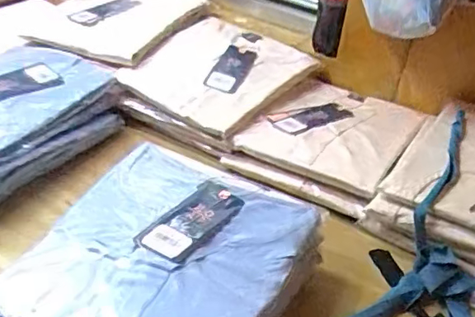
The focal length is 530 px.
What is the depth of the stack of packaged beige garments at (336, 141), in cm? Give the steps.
Endpoints: (222, 161), (426, 117)
Physical size: about 28.5 cm
Size in the image = sqrt((426 - 222)^2 + (161 - 117)^2) = 209 px
Distance from the camera = focal length * physical size / size in the image = 530 * 28.5 / 209 = 72.3 cm
